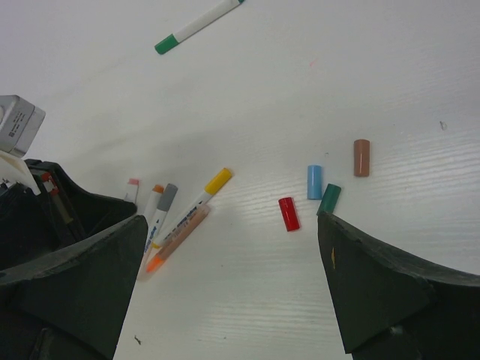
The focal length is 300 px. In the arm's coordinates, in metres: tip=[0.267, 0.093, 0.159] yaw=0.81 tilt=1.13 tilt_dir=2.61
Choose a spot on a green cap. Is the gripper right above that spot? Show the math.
Green cap: pixel (169, 43)
Where the gripper would land: (303, 229)
Error right in the image: about -0.144 m
Error up in the image: about 0.224 m
Image right, in the arm's axes = (cos(yaw), sin(yaw)) = (cos(0.81), sin(0.81)) = (0.689, 0.724)
Image up, in the arm's axes = (-sin(yaw), cos(yaw)) = (-0.724, 0.689)
Move = error right * image right + error up * image up = -0.144 * (0.689, 0.724) + 0.224 * (-0.724, 0.689) = (-0.261, 0.050) m
New position = tip + move = (0.267, 0.093) + (-0.261, 0.050) = (0.006, 0.143) m
Length of the move = sqrt((-0.261)^2 + 0.050^2) = 0.266 m
Lined up (within 0.02 m)? 0.266 >= 0.02, so no
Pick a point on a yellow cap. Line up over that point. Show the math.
Yellow cap: pixel (212, 187)
Where the gripper would land: (303, 229)
Error right in the image: about -0.089 m
Error up in the image: about 0.044 m
Image right, in the arm's axes = (cos(yaw), sin(yaw)) = (cos(0.81), sin(0.81)) = (0.689, 0.724)
Image up, in the arm's axes = (-sin(yaw), cos(yaw)) = (-0.724, 0.689)
Move = error right * image right + error up * image up = -0.089 * (0.689, 0.724) + 0.044 * (-0.724, 0.689) = (-0.093, -0.034) m
New position = tip + move = (0.267, 0.093) + (-0.093, -0.034) = (0.174, 0.059) m
Length of the move = sqrt((-0.093)^2 + (-0.034)^2) = 0.099 m
Already lined up (within 0.02 m)? 0.099 >= 0.02, so no
